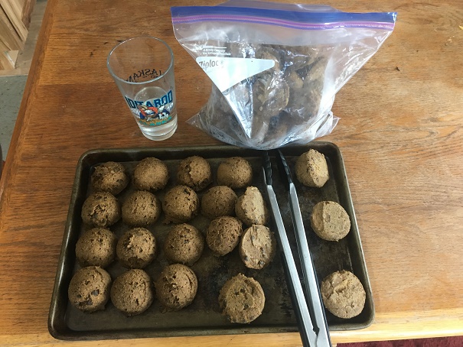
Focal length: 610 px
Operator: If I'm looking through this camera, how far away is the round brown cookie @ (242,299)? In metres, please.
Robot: Measured from the camera, the round brown cookie @ (242,299) is 0.748 metres away.
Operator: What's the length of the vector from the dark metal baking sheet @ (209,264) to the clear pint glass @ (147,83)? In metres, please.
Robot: The real-world distance between the dark metal baking sheet @ (209,264) and the clear pint glass @ (147,83) is approximately 0.254 metres.
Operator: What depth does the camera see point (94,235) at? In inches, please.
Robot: Seen from the camera, point (94,235) lies at a depth of 31.0 inches.
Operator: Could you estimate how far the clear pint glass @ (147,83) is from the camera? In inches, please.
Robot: Relative to the camera, the clear pint glass @ (147,83) sits at a depth of 32.2 inches.
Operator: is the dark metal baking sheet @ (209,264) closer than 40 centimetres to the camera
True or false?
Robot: False
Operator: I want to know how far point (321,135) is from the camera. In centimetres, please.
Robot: From the viewpoint of this photo, point (321,135) is 90.6 centimetres away.
